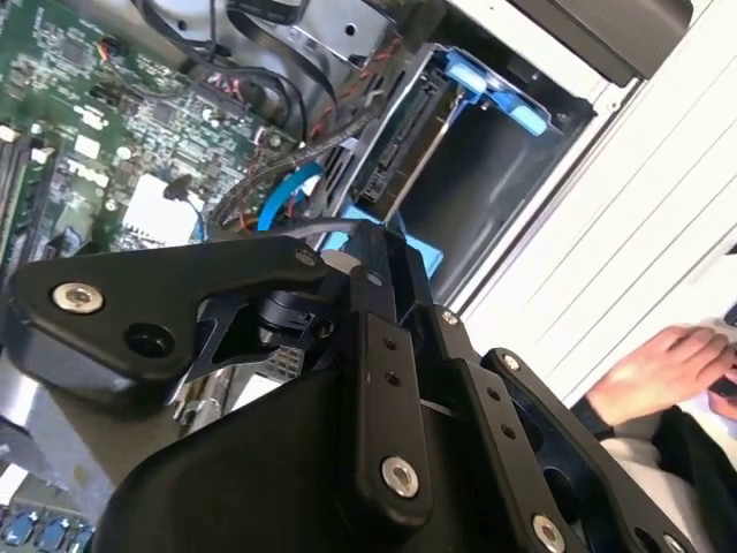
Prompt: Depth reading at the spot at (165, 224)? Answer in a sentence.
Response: By my estimate, the spot at (165, 224) is 33.2 centimetres from the camera.

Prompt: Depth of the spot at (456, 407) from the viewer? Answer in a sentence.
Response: The depth at the spot at (456, 407) is 9.4 centimetres.

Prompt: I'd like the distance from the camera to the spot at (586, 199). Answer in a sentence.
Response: The depth of the spot at (586, 199) is 37.3 centimetres.

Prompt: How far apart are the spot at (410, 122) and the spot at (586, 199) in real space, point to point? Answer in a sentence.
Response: The distance of the spot at (410, 122) from the spot at (586, 199) is about 24.4 centimetres.

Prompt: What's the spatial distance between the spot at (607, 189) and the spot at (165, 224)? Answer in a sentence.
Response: The actual distance between the spot at (607, 189) and the spot at (165, 224) is close to 34.7 centimetres.

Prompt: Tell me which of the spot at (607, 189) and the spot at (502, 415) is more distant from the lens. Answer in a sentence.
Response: Of the spot at (607, 189) and the spot at (502, 415), the more remote from the camera is the spot at (607, 189).

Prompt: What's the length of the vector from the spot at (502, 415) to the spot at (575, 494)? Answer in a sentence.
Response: Between the spot at (502, 415) and the spot at (575, 494), the distance is 2.5 centimetres.

